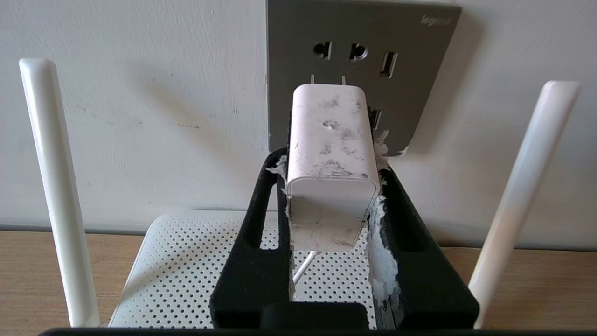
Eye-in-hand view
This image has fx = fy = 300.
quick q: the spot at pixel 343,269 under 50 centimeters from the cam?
yes
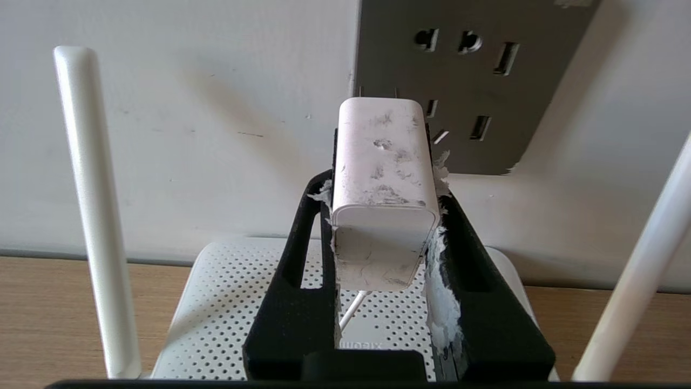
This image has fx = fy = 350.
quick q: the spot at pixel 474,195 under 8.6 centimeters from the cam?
no
